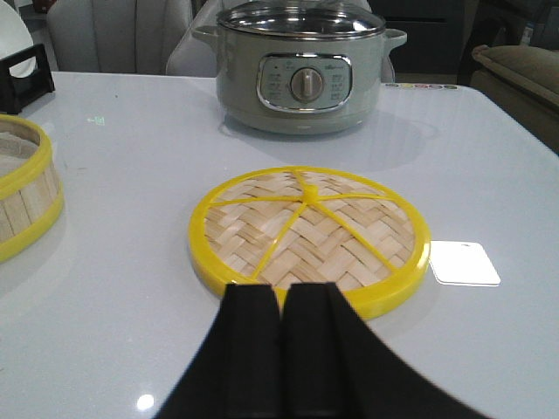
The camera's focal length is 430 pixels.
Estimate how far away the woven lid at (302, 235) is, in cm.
37.8
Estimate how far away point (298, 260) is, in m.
0.336
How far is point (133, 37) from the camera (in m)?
1.433
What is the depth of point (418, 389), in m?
0.073
